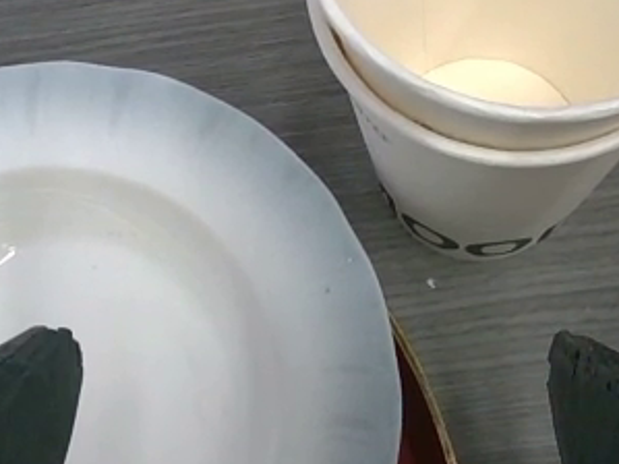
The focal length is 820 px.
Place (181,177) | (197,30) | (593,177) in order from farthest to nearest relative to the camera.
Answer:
1. (197,30)
2. (181,177)
3. (593,177)

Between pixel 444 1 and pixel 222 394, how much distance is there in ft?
0.42

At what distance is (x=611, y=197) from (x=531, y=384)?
6.7 centimetres

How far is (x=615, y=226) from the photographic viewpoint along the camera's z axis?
257 mm

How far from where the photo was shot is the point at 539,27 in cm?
23.8

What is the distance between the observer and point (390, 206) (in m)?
0.26

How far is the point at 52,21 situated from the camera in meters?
0.31

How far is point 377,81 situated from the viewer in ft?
0.49

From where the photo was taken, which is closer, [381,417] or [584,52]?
[381,417]

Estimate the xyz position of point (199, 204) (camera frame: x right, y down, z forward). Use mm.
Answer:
(-31, -8, 236)

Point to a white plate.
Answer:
(83, 357)

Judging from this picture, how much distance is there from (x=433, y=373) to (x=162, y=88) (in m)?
0.12

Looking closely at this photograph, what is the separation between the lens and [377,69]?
5.69 inches

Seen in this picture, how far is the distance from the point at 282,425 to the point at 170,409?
3.8 cm

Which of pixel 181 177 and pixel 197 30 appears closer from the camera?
pixel 181 177

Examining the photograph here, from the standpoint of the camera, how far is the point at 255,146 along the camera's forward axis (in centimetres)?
23.2

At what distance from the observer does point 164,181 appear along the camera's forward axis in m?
0.24

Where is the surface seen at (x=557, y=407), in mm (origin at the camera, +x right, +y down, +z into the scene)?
(45, 32, 146)
